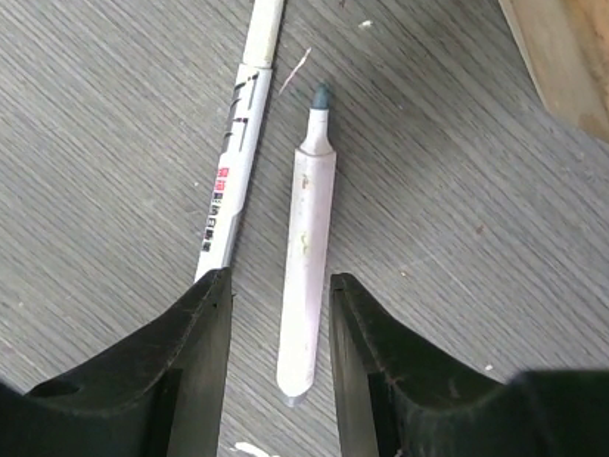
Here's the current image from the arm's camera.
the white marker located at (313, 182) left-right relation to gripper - Right
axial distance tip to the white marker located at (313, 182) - 0.038 m
